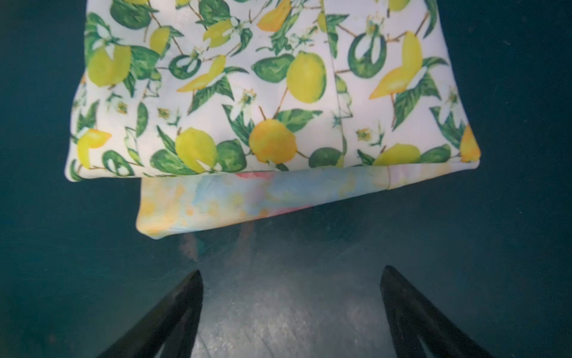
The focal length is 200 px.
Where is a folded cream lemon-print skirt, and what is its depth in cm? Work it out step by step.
Pixel: (272, 87)
Edge pixels: (70, 119), (467, 119)
Apparent size = 467 - 70 = 397 px
True size ≈ 23.2 cm
Depth = focal length · true size / apparent size = 200 · 23.2 / 397 = 11.7 cm
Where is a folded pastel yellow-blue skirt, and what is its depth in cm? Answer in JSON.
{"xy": [247, 198], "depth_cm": 12.9}
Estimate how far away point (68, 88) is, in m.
0.183
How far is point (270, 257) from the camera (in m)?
0.157
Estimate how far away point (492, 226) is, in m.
0.146
